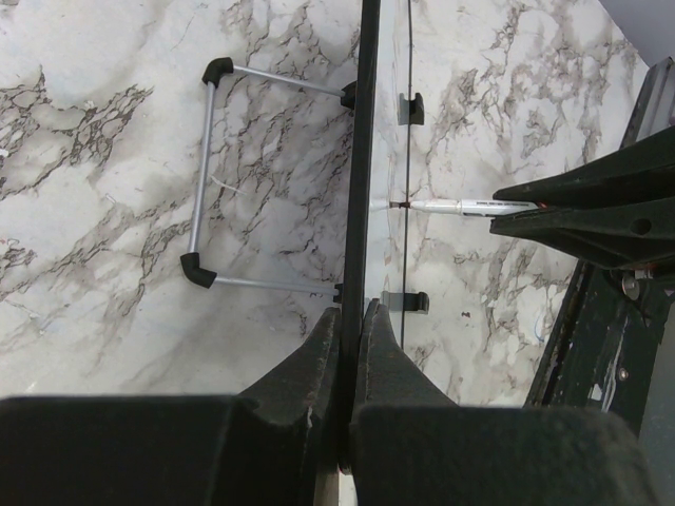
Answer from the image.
the spot at pixel (495,105) vs the spot at pixel (209,77) nearer camera - the spot at pixel (209,77)
range to the spot at pixel (246,74) - 33.4 centimetres
camera distance the spot at pixel (272,306) minus the spot at pixel (52,246) - 4.5 centimetres
estimated 3D distance, the spot at pixel (495,105) to the spot at pixel (660,454) - 39.9 centimetres
the spot at pixel (660,454) distance to camera - 44.0 centimetres
estimated depth of the spot at pixel (543,211) - 24.1 centimetres
distance from the spot at pixel (209,77) to the spot at pixel (272,306) - 16.0 centimetres
